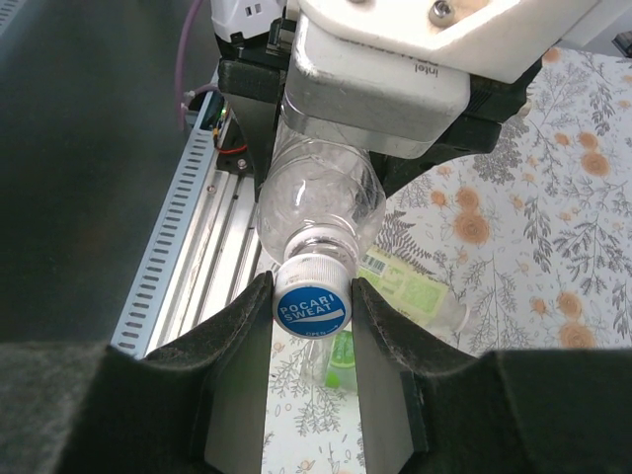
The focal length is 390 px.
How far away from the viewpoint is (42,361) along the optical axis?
3.4 cm

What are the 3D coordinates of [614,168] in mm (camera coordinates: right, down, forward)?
(419, -95, 543)

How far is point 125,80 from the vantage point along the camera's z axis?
0.567 meters

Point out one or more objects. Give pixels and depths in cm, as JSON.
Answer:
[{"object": "blue cap", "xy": [313, 309], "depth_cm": 13.7}]

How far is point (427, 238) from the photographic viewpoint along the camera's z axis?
485mm

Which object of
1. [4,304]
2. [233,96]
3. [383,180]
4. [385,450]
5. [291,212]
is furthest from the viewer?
[4,304]

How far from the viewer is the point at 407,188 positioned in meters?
0.513

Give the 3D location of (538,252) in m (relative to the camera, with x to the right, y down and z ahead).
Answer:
(0.277, 0.021, 0.484)

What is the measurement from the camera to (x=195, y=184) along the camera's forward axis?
1.643 ft

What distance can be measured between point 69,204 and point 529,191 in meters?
0.597

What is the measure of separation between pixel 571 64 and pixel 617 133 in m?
0.142

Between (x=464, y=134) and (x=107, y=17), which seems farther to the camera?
(x=107, y=17)

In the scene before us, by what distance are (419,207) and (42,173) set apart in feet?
1.603

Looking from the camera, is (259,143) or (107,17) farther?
(107,17)

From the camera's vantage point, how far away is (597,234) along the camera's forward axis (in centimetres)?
49.8

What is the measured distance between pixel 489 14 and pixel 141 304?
44.4 centimetres

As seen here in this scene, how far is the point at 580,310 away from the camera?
45.5cm

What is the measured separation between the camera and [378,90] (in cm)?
8.4
